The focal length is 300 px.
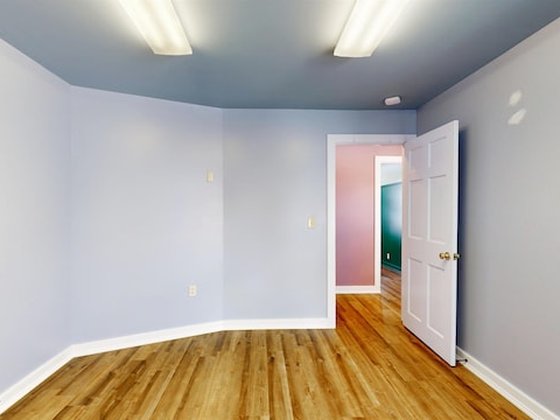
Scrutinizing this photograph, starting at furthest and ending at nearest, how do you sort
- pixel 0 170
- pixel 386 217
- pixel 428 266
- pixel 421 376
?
pixel 386 217, pixel 428 266, pixel 421 376, pixel 0 170

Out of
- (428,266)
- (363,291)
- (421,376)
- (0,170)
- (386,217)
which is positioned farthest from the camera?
(386,217)

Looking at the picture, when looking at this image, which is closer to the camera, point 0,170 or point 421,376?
point 0,170

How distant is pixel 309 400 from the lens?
1.99 m

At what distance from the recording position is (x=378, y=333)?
313cm

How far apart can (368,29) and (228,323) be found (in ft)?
9.27

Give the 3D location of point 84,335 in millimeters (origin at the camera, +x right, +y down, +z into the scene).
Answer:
(-1706, 1092, 2563)

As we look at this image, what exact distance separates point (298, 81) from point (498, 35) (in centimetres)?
132

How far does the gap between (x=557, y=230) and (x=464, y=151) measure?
0.98 metres

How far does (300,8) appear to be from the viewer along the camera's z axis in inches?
62.1

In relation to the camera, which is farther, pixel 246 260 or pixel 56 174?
pixel 246 260

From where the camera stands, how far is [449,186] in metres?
2.47

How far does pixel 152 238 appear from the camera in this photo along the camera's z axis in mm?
2816

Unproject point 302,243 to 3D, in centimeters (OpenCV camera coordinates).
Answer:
(24, 36, 326)

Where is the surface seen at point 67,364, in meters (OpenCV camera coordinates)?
(-1.74, 1.26, 2.39)

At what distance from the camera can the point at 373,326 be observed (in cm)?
333

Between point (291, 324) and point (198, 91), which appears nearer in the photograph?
point (198, 91)

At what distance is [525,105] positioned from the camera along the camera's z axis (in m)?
1.97

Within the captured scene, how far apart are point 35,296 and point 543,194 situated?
11.2 feet

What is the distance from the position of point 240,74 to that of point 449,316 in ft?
8.28

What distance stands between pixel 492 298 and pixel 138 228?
9.63 ft

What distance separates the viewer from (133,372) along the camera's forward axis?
2.29m

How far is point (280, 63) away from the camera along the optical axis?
2.19 m
